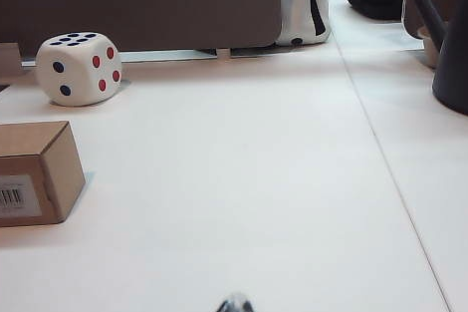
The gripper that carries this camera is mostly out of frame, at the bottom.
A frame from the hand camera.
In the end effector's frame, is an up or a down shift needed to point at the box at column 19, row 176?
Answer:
Down.
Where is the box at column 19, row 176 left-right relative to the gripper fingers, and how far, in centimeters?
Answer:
Left 20.4 cm.
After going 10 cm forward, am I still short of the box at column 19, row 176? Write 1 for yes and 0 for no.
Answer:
1
